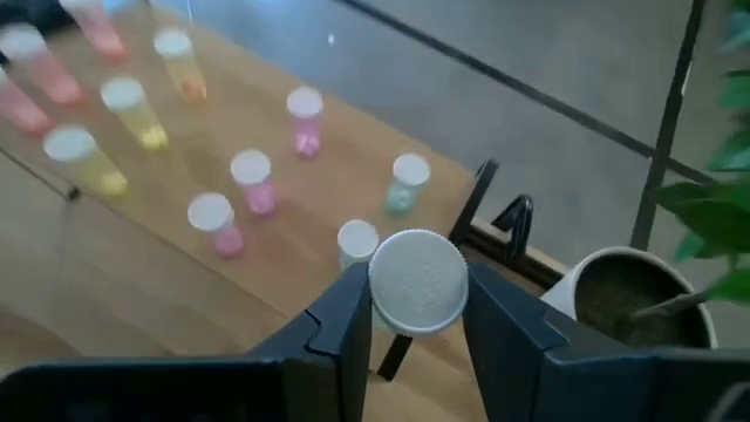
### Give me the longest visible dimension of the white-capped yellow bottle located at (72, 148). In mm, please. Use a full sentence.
Lengthwise, the white-capped yellow bottle located at (72, 148) comes in at around 66 mm.

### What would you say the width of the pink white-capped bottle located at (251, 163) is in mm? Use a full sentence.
The physical width of the pink white-capped bottle located at (251, 163) comes out to 21 mm.

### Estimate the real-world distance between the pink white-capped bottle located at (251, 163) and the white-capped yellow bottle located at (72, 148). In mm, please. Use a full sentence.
Measured in 3D, the distance from the pink white-capped bottle located at (251, 163) to the white-capped yellow bottle located at (72, 148) is 115 mm.

